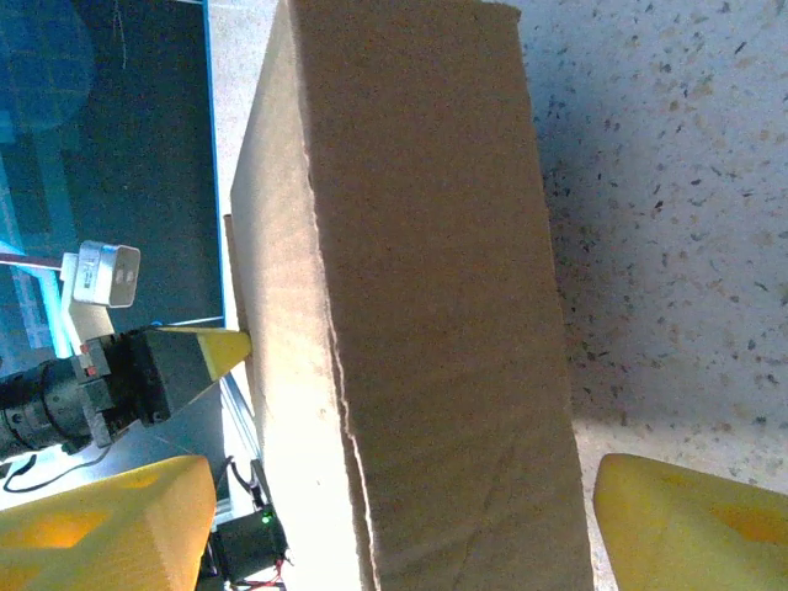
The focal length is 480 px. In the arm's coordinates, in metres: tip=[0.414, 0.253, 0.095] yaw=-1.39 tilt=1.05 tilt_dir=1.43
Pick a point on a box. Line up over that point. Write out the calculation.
Box: pixel (392, 265)
Spot straight below the gripper: (403, 479)
Error right in the image ~ 0.000 m
Error up in the image ~ 0.042 m
Image right, in the arm's axes = (cos(yaw), sin(yaw)) = (cos(-1.39), sin(-1.39)) = (0.180, -0.984)
Image up, in the arm's axes = (-sin(yaw), cos(yaw)) = (0.984, 0.180)
Move = error right * image right + error up * image up = 0.000 * (0.180, -0.984) + 0.042 * (0.984, 0.180) = (0.041, 0.008) m
New position = tip + move = (0.414, 0.253) + (0.041, 0.008) = (0.455, 0.261) m
Distance to move = sqrt(0.041**2 + 0.008**2) = 0.042 m
Lined up before moving (within 0.02 m)? 0.042 >= 0.02, so no
